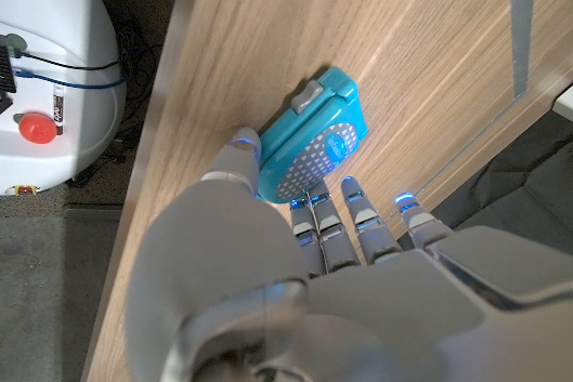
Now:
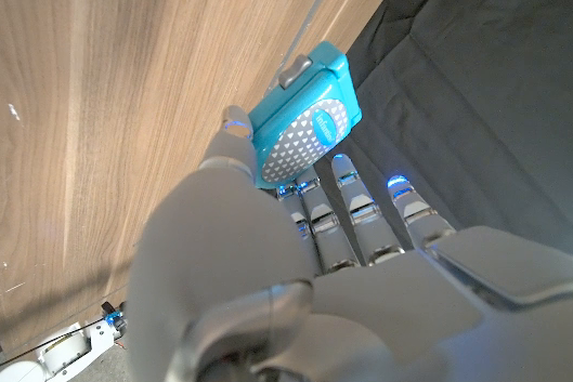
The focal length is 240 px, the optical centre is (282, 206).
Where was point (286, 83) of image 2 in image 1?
moved
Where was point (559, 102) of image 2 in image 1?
out of view
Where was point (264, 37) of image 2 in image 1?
[383, 206]
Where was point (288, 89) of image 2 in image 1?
moved
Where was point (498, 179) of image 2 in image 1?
out of view
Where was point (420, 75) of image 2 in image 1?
[541, 229]
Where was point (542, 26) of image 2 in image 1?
out of view
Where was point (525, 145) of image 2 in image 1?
out of view
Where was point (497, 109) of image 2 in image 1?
out of view
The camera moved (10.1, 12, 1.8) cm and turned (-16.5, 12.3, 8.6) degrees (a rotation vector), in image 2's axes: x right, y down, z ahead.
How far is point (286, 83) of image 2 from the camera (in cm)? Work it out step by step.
In image 1: it moved, so can't triangulate
Depth: about 12.3 cm
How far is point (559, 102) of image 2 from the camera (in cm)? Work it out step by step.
In image 1: out of view, so can't triangulate
Depth: about 58.3 cm
